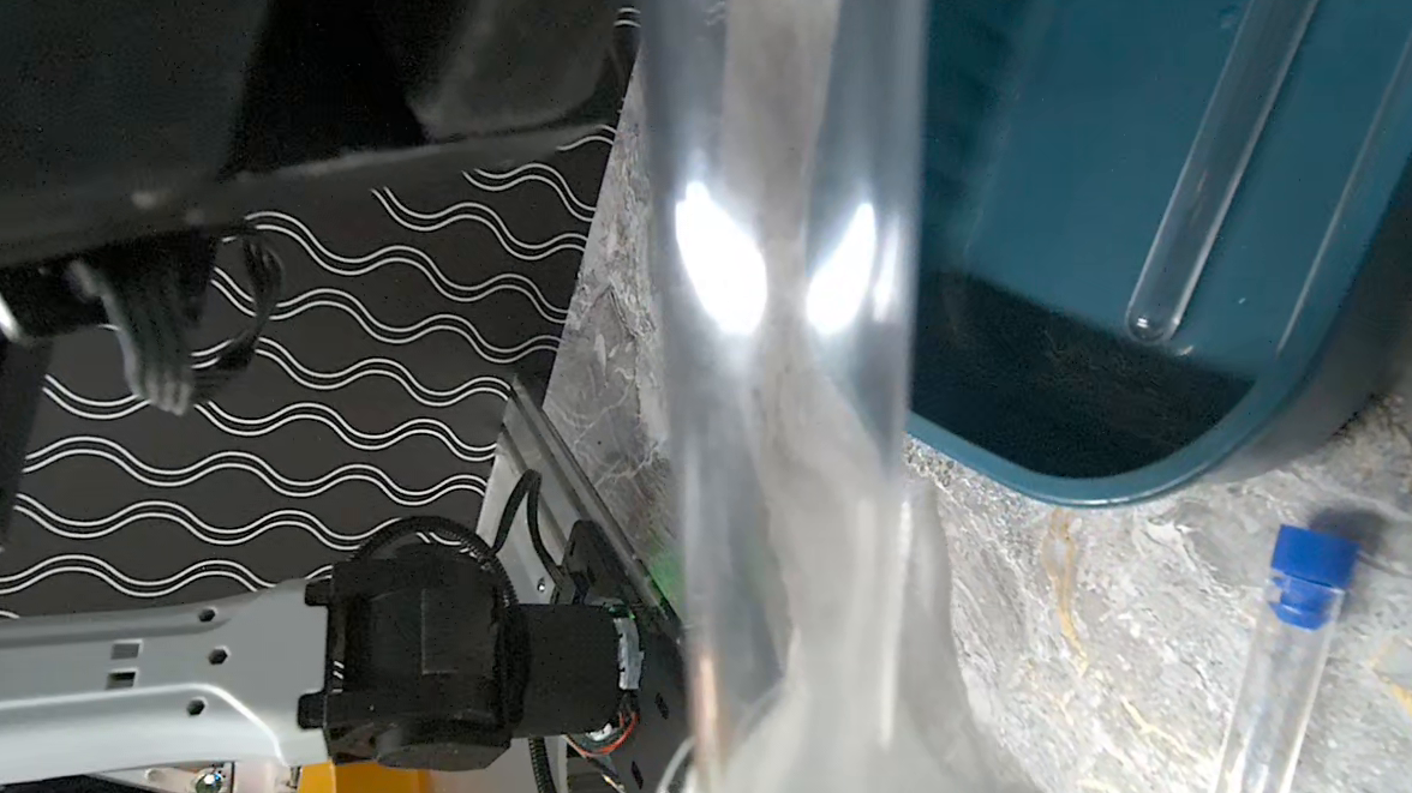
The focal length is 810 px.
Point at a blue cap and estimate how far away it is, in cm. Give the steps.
Pixel: (1311, 562)
Endpoints: (1297, 627), (1321, 533)
Apparent size = sqrt((1321 - 1297)^2 + (627 - 533)^2) = 97 px
Real size: about 2.0 cm
Depth = focal length * real size / apparent size = 810 * 2.0 / 97 = 16.7 cm
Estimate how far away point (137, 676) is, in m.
0.301
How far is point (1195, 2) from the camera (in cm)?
22.3
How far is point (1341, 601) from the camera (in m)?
0.183
